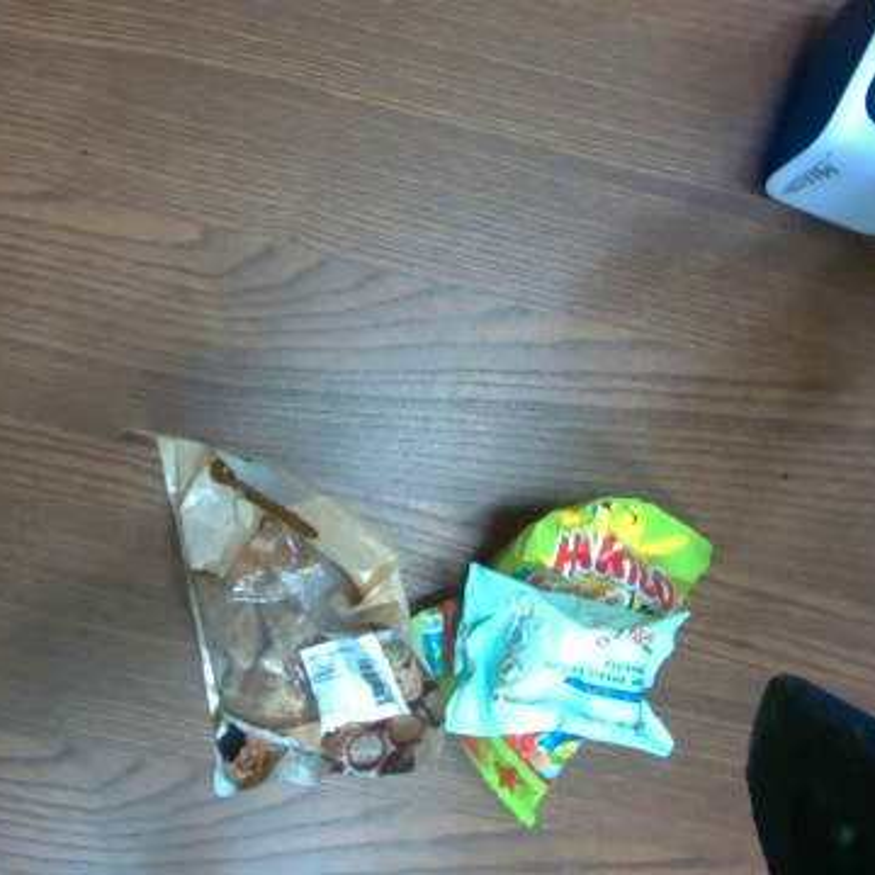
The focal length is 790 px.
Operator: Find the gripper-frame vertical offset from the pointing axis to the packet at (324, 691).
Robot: Down by 212 mm.
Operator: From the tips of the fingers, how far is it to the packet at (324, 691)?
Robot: About 309 mm.
